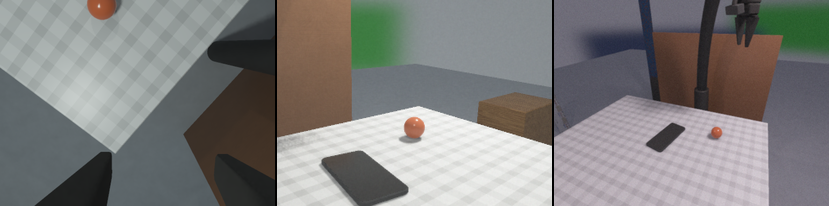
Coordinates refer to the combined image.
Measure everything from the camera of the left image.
Q: Give the along-axis distance from the fingertip plane to the ball at pixel (101, 8). (in inches) Reply in plain English.
A: The remaining forward travel before the fingers are even with the ball at pixel (101, 8) is 10.7 inches.
Q: In camera terms, does the TCP go up or down to point at the ball at pixel (101, 8)? Reply in plain English.
A: In my own camera frame, to point at the ball at pixel (101, 8) I have to go up.
Q: lateral delta fingertips to the ball at pixel (101, 8)
(in inches) Reply in plain English.
A: The left/right displacement of the ball at pixel (101, 8) relative to the tool tip is 2.5 inches left.
